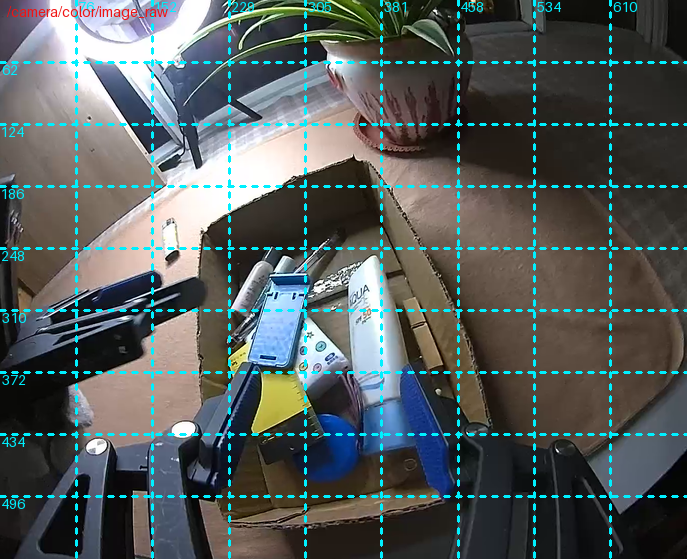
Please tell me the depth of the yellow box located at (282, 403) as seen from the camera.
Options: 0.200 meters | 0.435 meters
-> 0.200 meters
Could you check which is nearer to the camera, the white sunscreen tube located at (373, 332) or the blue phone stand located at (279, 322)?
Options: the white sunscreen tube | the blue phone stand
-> the white sunscreen tube
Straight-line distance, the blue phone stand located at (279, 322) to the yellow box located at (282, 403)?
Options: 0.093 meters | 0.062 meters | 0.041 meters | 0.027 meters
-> 0.062 meters
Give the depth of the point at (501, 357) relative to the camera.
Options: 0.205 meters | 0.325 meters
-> 0.205 meters
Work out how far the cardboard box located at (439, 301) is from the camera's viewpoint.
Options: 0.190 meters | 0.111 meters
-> 0.190 meters
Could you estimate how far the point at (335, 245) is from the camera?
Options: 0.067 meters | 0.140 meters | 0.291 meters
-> 0.291 meters
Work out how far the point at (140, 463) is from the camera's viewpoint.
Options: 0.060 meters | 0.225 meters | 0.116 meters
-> 0.060 meters
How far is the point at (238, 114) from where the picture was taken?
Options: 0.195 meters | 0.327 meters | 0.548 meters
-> 0.548 meters
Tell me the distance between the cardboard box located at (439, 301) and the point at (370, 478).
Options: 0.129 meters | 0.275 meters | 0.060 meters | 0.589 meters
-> 0.129 meters
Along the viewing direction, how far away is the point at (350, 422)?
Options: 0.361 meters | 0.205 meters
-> 0.205 meters
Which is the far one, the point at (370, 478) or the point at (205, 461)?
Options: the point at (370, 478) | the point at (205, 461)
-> the point at (370, 478)
